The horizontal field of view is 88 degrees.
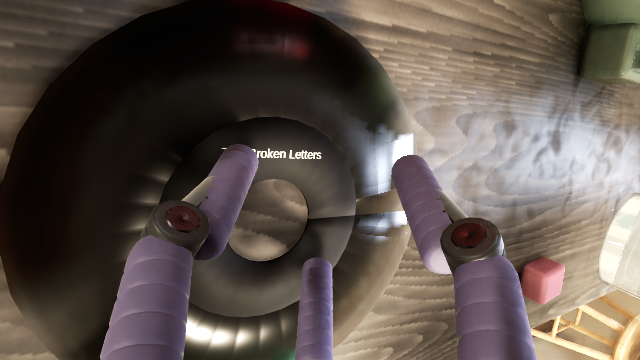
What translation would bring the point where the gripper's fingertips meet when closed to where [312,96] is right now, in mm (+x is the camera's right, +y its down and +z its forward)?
(-4, -50, 11)

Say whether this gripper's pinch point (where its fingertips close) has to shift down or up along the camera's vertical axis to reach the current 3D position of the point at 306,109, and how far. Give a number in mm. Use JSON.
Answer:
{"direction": "up", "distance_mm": 45}

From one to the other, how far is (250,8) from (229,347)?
0.140 metres

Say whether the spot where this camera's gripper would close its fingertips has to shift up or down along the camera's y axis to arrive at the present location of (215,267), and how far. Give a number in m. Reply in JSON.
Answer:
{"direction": "down", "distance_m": 0.021}

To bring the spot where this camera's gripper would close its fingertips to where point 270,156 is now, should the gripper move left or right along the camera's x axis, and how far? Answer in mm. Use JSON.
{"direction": "left", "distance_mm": 21}

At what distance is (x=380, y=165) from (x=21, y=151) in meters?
0.137

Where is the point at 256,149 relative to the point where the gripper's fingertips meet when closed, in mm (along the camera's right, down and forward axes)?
(-26, -27, 4)

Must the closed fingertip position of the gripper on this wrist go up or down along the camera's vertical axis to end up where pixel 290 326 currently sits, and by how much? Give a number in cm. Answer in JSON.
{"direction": "down", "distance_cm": 5.7}

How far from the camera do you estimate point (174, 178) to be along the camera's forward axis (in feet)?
0.397

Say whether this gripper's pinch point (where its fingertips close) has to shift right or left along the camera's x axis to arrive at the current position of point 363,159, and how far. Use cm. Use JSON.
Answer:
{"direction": "right", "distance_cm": 2.0}

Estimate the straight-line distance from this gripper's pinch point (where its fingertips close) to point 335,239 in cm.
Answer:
3.8

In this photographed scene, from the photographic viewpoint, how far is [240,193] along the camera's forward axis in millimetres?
103

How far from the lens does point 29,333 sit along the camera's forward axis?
11.2 centimetres

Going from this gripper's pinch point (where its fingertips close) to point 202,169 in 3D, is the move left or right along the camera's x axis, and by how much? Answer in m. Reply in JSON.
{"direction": "left", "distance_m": 0.045}

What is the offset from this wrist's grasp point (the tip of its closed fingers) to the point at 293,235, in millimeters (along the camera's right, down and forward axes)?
(-13, 11, 25)

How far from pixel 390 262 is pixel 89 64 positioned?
0.530ft

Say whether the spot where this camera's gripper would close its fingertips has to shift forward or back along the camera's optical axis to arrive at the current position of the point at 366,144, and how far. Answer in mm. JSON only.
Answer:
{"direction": "forward", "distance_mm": 31}

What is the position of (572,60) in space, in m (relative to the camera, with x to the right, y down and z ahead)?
(0.177, -0.084, 0.233)

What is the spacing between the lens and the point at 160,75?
0.111m

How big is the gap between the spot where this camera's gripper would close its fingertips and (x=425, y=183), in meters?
0.042
